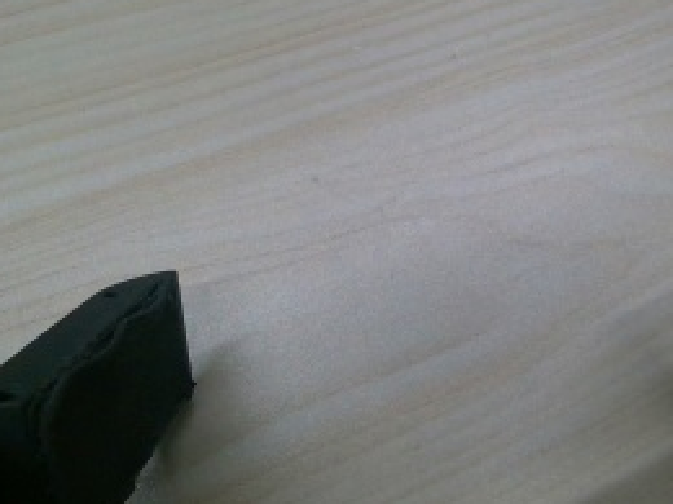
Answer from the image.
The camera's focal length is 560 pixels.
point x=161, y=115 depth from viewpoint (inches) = 5.2
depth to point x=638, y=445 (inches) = 3.5
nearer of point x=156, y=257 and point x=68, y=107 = point x=156, y=257
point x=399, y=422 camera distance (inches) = 3.7
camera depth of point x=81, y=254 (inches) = 4.6
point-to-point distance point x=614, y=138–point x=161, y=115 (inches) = 4.0
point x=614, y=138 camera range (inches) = 4.7
